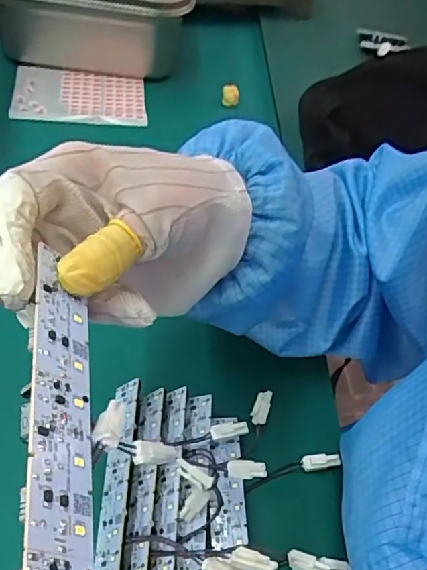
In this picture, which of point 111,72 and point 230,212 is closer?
point 230,212

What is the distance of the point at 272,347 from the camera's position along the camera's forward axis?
0.388 metres

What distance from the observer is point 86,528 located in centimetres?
14.6

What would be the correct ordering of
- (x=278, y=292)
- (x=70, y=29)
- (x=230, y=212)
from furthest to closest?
(x=70, y=29), (x=278, y=292), (x=230, y=212)

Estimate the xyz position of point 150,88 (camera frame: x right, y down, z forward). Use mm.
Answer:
(-82, -223, 732)

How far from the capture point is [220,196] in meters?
0.262

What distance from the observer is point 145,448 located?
228mm

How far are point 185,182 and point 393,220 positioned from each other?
7.90 inches

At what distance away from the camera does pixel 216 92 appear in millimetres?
809

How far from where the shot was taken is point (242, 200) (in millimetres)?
269

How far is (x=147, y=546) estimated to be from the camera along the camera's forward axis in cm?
29.4

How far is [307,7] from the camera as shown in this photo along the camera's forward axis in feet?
2.851

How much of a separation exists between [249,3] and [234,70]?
0.252 feet

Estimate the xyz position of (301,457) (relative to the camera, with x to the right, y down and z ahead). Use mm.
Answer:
(64, 129, 368)

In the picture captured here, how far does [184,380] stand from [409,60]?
1.391 ft

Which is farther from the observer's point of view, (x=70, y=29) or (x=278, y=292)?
(x=70, y=29)

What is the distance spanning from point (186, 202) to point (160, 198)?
0.013m

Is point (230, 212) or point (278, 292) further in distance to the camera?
point (278, 292)

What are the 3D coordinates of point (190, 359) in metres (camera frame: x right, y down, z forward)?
(-0.018, 0.060, 0.394)

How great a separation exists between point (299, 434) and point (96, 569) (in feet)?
0.578

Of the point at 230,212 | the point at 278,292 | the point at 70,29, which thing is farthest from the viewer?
the point at 70,29

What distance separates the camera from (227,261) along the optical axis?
0.282m

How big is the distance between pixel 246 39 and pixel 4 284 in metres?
0.752
